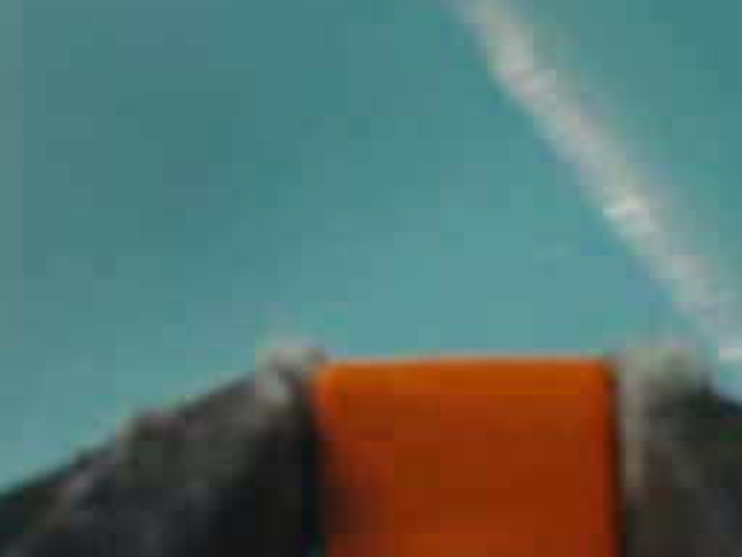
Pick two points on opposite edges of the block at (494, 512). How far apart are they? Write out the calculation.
Actual span ~ 2.3 cm
Edge pixels: (323, 512), (615, 512)
Apparent span = 615 - 323 = 292 px
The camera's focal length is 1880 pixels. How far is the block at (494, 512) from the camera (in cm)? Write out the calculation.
Distance = focal length * actual span / apparent span = 1880 * 2.3 / 292 = 14.8 cm
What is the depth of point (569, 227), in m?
0.32
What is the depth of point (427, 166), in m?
0.32
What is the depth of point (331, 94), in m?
0.33
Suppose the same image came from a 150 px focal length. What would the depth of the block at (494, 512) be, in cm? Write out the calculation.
Distance = focal length * actual span / apparent span = 150 * 2.3 / 292 = 1.2 cm
